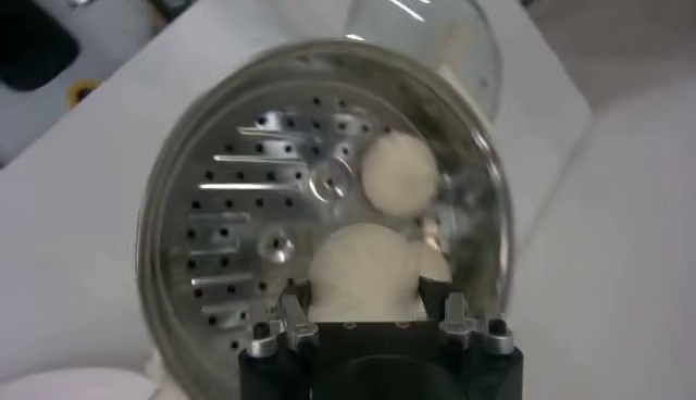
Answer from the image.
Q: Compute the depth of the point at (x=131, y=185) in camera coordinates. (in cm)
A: 39.4cm or so.
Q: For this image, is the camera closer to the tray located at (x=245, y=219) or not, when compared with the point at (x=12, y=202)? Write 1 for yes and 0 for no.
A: 1
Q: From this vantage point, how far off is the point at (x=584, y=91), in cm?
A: Roughly 77.8cm.
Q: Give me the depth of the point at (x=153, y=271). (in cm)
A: Looks like 23.0cm.
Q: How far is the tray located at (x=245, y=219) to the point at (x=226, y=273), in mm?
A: approx 46mm
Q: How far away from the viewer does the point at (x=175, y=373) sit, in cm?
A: About 22.4cm from the camera.
